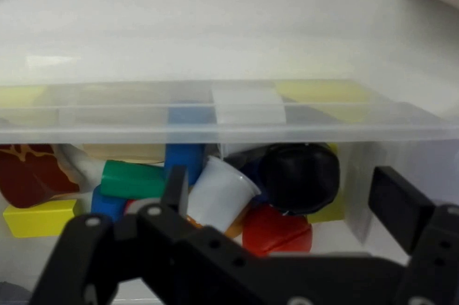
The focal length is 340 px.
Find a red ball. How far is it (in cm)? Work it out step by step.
Pixel: (276, 230)
Endpoints: (242, 230), (311, 230)
Apparent span = 311 - 242 = 69 px
Actual span ≈ 5.7 cm
Depth = focal length · actual span / apparent span = 340 · 5.7 / 69 = 28.1 cm
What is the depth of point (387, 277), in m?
0.088
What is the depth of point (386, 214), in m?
0.145
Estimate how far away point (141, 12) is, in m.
0.220
